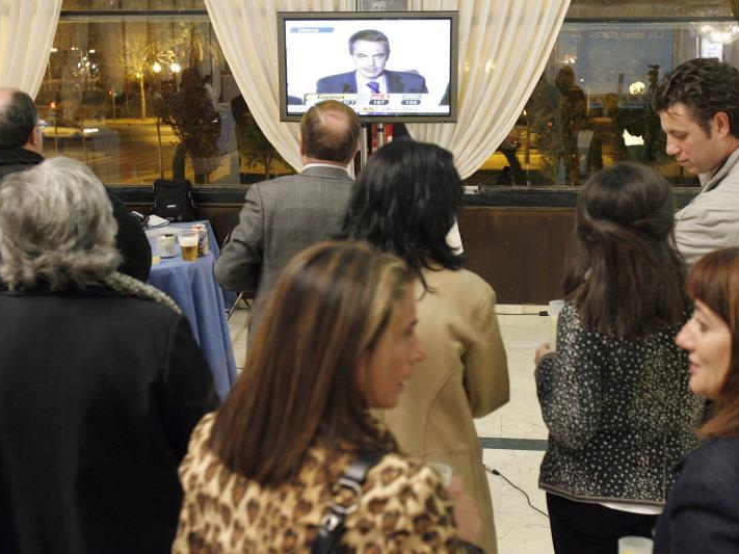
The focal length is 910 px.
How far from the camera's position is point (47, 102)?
6.75 m

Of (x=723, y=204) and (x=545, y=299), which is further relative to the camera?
(x=545, y=299)

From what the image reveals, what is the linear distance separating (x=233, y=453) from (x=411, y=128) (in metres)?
5.05

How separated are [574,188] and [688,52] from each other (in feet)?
3.87

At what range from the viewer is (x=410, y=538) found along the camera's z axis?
1142mm

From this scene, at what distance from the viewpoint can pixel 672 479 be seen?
1966 millimetres

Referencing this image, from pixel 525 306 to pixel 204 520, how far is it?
537cm

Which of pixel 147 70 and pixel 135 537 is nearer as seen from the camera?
pixel 135 537

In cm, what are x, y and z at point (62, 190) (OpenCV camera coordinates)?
(-60, -17, 179)

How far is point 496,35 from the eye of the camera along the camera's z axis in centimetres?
599

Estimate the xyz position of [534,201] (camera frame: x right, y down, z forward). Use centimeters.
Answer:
(115, -53, 634)

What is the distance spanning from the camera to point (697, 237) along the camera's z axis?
2335 millimetres

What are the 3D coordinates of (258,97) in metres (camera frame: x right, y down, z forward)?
(-0.75, -1.22, 6.19)

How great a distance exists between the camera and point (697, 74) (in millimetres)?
2399

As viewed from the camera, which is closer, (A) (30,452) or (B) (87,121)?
(A) (30,452)

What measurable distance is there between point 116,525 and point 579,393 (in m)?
0.98

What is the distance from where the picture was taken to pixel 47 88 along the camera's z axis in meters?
6.72

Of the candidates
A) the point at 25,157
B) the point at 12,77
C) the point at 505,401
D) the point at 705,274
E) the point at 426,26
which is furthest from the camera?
the point at 12,77

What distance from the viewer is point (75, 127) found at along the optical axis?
22.2 ft

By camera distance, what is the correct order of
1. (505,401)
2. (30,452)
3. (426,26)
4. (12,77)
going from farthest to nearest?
1. (12,77)
2. (426,26)
3. (505,401)
4. (30,452)

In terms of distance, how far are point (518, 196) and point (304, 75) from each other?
1.76 m

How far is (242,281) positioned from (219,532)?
6.56 ft

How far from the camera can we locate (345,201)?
3143 mm
